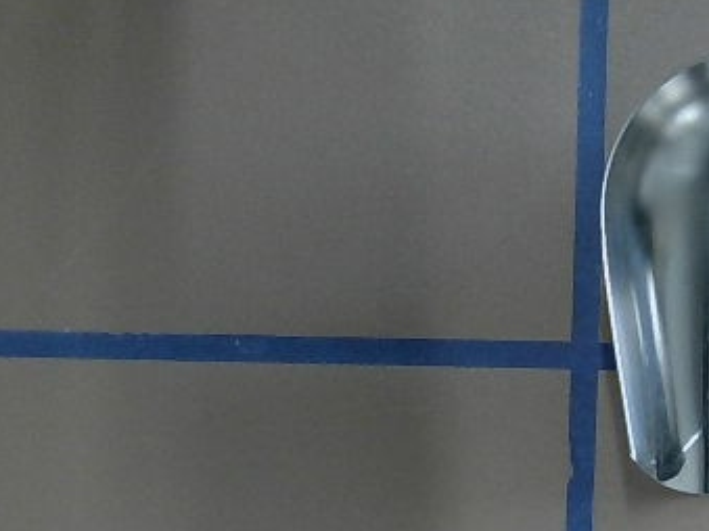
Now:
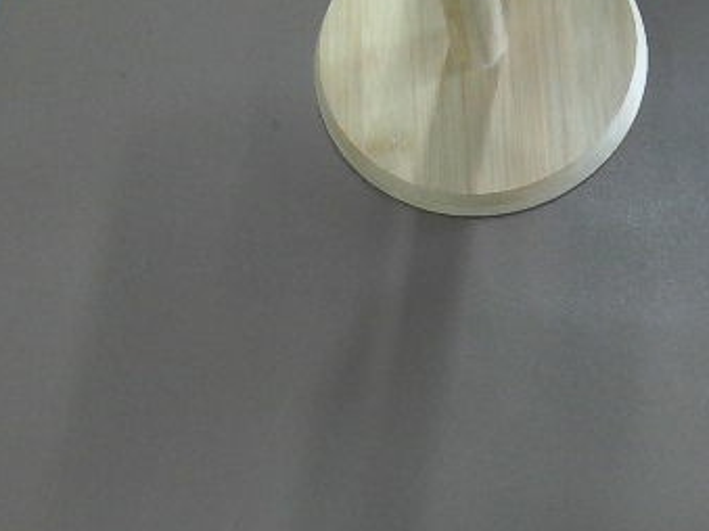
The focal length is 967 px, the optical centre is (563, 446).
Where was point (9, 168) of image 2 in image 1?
out of view
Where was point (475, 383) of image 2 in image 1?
[219, 3]
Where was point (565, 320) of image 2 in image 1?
out of view
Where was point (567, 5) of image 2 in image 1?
out of view
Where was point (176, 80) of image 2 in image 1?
out of view
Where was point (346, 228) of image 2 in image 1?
out of view
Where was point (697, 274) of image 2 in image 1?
out of view
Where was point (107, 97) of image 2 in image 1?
out of view
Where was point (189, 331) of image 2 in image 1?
out of view
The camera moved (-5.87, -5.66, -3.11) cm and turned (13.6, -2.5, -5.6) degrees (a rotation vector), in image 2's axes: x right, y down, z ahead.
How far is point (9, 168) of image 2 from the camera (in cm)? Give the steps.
Match in image 1: out of view, so can't triangulate
Depth by eye: about 44.5 cm
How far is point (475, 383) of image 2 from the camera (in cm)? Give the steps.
Match in image 1: (219, 3)
Lens distortion: small
With the camera's turn undone = (219, 3) rotated by (-13.6, 2.5, 5.6) degrees = (320, 235)
Parallax in x = 320 - 475 = -155 px
Pixels from centre = 320 - 563 = -243 px
Depth = (focal length * move right - pixels from centre * move ahead) / parallax = (967 * (-5.87) - (-243) * (-3.11)) / (-155) = (-5676.29 - 755.73) / (-155) = -6432.02 / (-155) = 41.5 cm
